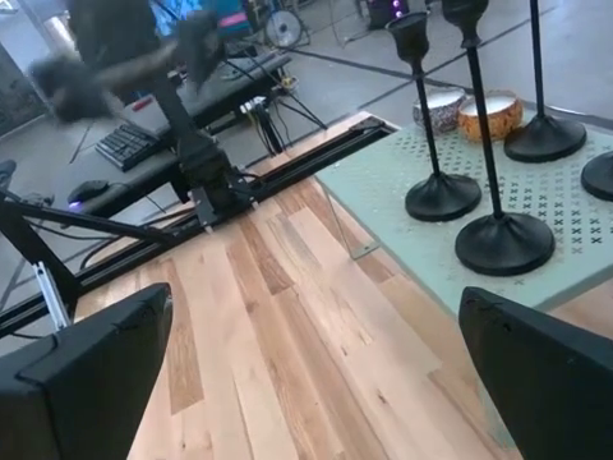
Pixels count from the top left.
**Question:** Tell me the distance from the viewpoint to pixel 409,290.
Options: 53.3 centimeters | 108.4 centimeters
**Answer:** 53.3 centimeters

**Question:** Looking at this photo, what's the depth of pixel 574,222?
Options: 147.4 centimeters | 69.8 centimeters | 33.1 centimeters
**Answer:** 33.1 centimeters

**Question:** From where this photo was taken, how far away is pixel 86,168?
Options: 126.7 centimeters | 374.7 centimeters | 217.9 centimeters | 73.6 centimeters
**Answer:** 126.7 centimeters

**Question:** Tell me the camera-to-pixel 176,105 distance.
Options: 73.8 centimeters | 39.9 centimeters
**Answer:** 73.8 centimeters

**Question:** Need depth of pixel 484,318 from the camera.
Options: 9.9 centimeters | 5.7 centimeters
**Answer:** 9.9 centimeters

